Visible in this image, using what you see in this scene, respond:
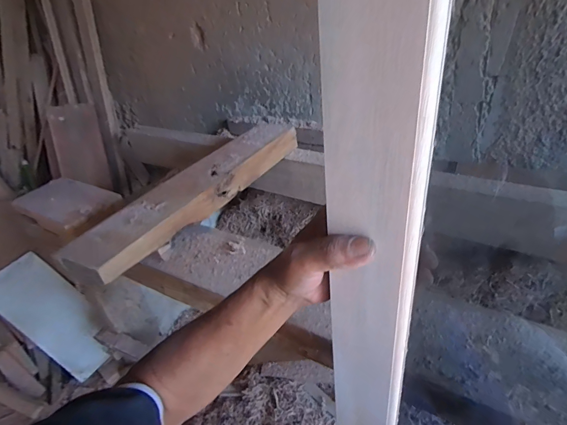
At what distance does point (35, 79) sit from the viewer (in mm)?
1605

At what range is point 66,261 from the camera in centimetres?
61.3

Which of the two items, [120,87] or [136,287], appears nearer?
[136,287]

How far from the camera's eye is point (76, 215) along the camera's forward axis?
2.760 ft

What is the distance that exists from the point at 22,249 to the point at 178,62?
86.3 cm

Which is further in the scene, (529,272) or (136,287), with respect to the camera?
(136,287)

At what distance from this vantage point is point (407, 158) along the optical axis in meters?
0.213

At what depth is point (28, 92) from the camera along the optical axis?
1.631 m

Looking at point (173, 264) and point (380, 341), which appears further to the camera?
point (173, 264)

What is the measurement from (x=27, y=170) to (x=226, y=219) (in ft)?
2.938

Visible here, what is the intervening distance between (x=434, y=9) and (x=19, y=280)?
153.4 centimetres

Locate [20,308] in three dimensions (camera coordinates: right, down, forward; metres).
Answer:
(-0.876, 0.325, 1.299)

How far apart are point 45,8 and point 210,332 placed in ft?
5.413

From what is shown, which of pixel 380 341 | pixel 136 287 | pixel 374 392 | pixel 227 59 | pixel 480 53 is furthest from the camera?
pixel 227 59

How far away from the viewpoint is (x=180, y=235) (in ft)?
2.433

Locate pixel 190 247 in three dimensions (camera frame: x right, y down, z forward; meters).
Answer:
(-0.175, 0.068, 0.705)

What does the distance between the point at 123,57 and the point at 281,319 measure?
1512 mm

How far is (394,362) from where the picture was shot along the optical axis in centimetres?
31.8

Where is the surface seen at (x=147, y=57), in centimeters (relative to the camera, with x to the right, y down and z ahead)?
(-53.8, -62.0, 149.1)

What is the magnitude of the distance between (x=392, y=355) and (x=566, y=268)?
867mm

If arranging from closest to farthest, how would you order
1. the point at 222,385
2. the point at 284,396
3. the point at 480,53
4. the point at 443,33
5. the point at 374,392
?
the point at 443,33, the point at 374,392, the point at 222,385, the point at 480,53, the point at 284,396

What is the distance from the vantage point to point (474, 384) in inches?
15.01

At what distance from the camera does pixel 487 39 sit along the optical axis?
757 mm
